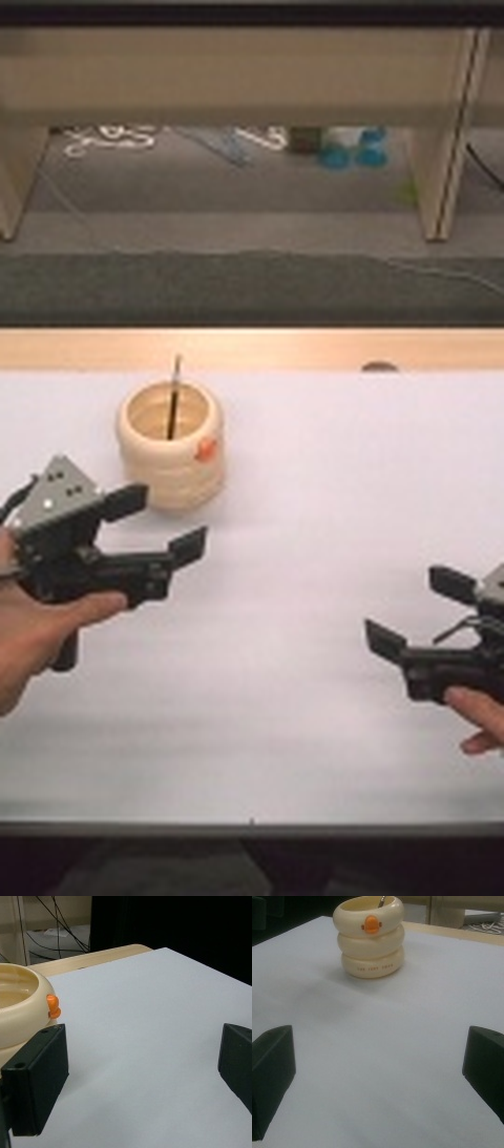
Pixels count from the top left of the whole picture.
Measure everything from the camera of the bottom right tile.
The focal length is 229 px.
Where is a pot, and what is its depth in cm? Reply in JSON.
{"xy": [372, 940], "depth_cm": 31.0}
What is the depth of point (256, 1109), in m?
0.067
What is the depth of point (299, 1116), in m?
0.200
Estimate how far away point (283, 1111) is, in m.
0.205
